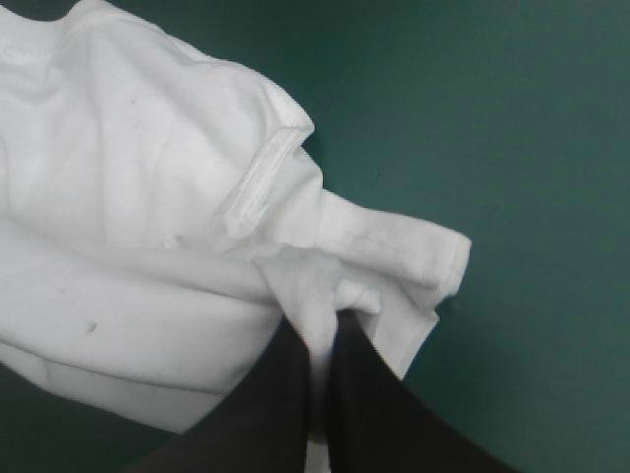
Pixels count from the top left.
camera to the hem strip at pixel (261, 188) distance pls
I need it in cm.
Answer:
19.8 centimeters
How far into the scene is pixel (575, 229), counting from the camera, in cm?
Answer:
20.9 centimeters
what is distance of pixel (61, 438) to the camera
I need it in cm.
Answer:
23.8 centimeters
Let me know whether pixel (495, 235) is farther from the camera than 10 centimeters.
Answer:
yes
